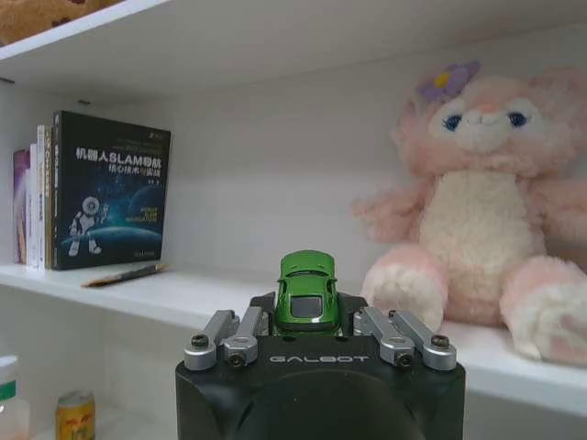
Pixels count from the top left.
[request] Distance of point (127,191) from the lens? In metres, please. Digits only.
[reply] 0.652
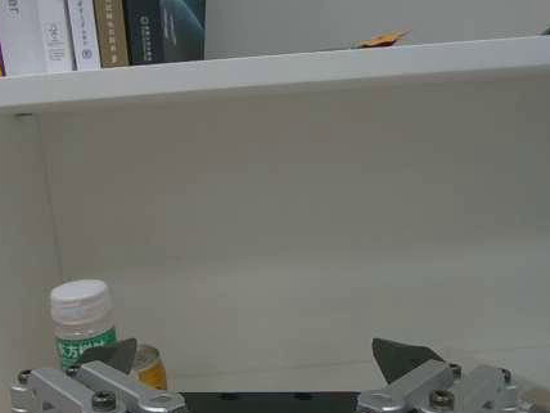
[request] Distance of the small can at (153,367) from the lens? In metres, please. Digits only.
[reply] 0.451
